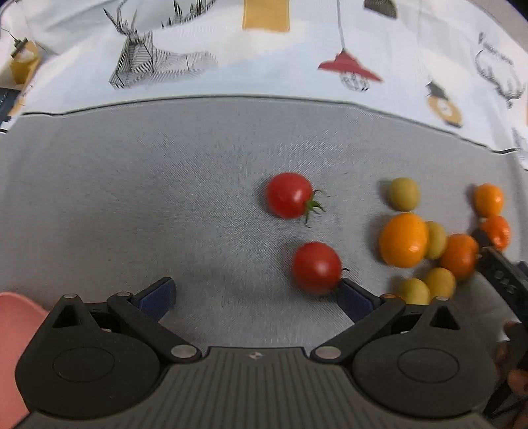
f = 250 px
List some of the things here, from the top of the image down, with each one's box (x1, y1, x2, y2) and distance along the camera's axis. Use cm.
red cherry tomato: [266, 172, 324, 222], 15.6 cm
green olive: [388, 178, 420, 212], 16.4 cm
orange cherry tomato: [379, 213, 429, 268], 14.3 cm
green olive: [426, 221, 447, 259], 14.8 cm
orange cherry tomato: [440, 234, 478, 280], 13.9 cm
red cherry tomato: [293, 242, 342, 295], 13.8 cm
green olive: [424, 267, 456, 298], 13.8 cm
green olive: [398, 278, 430, 305], 13.8 cm

